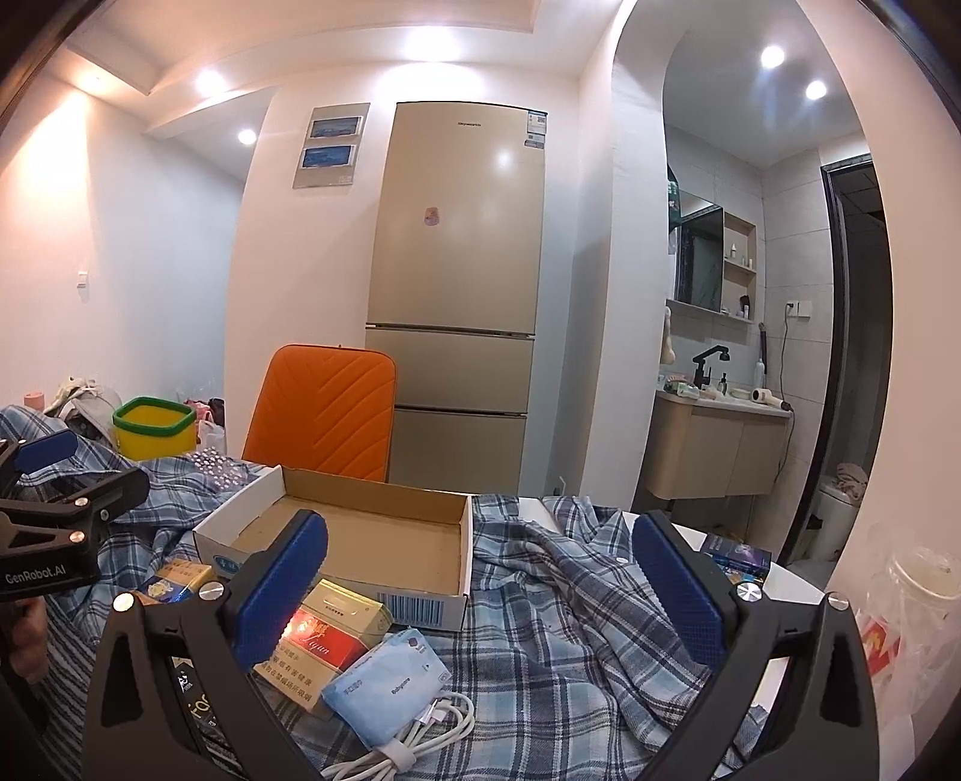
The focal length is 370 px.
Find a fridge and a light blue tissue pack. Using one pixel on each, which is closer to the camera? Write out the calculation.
Fridge: at (455, 270), depth ≈ 104.8 cm
Light blue tissue pack: at (388, 687), depth ≈ 15.3 cm
Depths: 15.3 < 104.8
Answer: light blue tissue pack
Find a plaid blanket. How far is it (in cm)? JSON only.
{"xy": [572, 662], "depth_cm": 21.7}
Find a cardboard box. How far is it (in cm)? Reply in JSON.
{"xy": [402, 546], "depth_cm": 35.5}
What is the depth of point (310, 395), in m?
0.715
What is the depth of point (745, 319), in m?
1.565
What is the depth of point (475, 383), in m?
1.116
